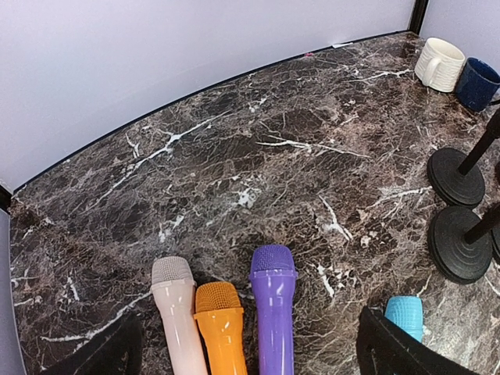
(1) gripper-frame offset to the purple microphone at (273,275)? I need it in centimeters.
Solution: Right: 2.5 centimeters, down: 8.5 centimeters, forward: 12.5 centimeters.
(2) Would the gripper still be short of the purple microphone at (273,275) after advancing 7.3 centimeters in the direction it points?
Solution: Yes.
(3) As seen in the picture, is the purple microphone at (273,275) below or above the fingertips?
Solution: Above.
